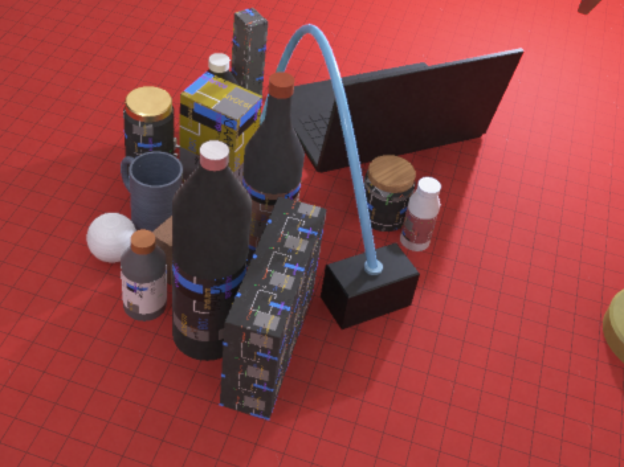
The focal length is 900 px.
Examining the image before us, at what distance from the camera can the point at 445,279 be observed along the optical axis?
126.7 cm

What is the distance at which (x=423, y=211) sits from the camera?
4.077 feet

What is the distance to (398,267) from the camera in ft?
3.871

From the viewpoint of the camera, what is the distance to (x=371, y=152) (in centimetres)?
139.8

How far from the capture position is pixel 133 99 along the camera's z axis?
1.240m

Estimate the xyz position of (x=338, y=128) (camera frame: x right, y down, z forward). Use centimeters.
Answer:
(3.9, -15.2, 131.2)

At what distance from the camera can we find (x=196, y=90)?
1238mm

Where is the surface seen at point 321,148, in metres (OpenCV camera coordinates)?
(0.015, -0.133, 1.411)

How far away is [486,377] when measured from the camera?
116.1 cm

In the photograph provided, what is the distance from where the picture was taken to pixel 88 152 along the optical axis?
136.8 centimetres

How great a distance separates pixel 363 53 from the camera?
63.96 inches

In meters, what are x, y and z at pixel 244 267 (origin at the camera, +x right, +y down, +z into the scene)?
(-0.078, 0.040, 1.047)
